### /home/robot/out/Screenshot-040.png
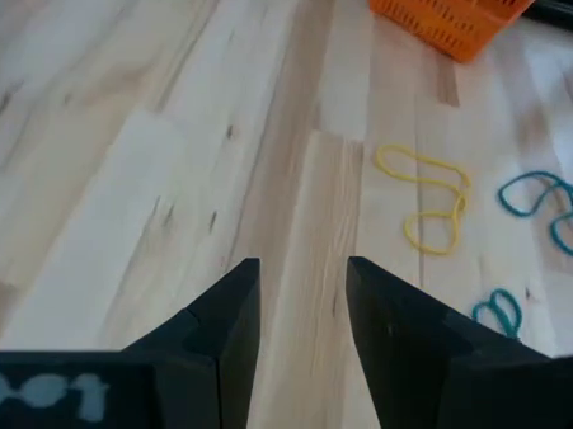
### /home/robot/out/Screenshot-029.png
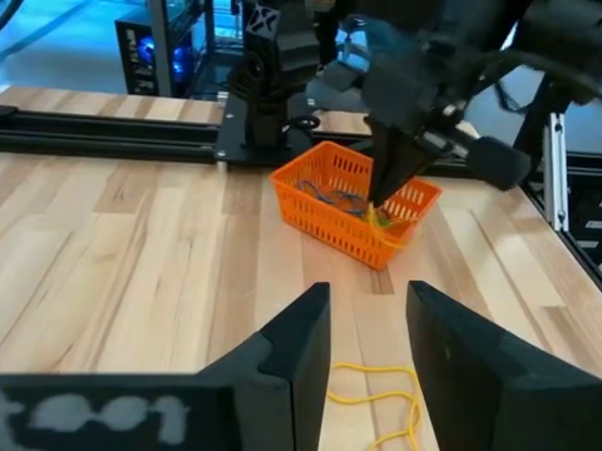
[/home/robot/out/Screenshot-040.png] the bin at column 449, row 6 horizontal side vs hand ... right
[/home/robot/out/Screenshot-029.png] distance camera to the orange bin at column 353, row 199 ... 48.6 centimetres
